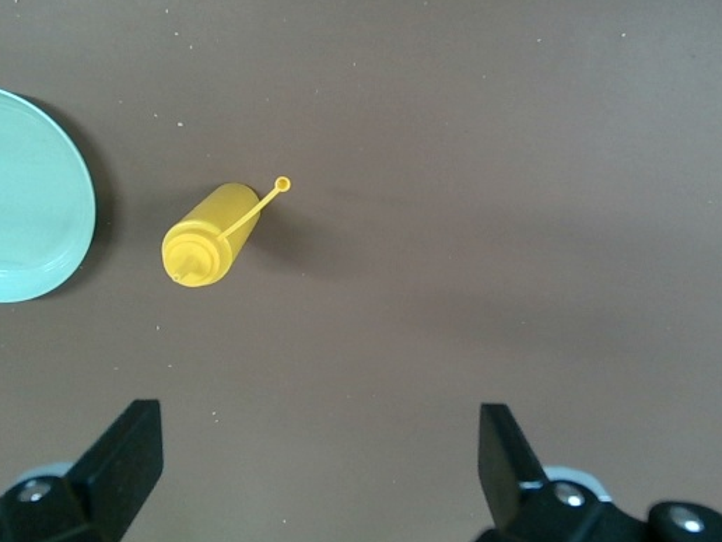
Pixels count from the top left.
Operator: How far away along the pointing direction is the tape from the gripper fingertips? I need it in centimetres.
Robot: I don't see the tape anywhere in the frame.
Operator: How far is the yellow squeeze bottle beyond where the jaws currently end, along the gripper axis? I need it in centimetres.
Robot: Still 20.0 cm.
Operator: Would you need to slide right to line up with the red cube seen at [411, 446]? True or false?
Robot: This photo doesn't show any red cube.
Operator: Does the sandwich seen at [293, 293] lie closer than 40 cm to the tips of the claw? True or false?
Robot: The camera can't see the sandwich from here.
